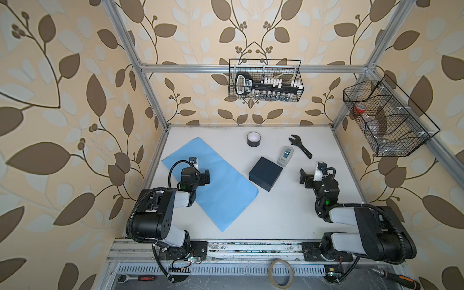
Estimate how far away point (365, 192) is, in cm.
97.1
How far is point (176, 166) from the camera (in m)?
0.84
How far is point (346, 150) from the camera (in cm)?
115.3
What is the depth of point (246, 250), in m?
0.77
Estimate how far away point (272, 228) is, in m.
0.82
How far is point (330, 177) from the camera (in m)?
0.72
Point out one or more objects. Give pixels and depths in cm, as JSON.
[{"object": "red object in basket", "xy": [358, 109], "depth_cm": 81.5}, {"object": "black tape roll", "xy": [253, 138], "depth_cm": 114.5}, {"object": "black adjustable wrench", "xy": [297, 141], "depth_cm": 112.7}, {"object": "socket set holder", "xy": [268, 89], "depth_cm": 85.8}, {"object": "clear tape ring", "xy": [289, 267], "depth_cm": 68.0}]
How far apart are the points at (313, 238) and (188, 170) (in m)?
0.63
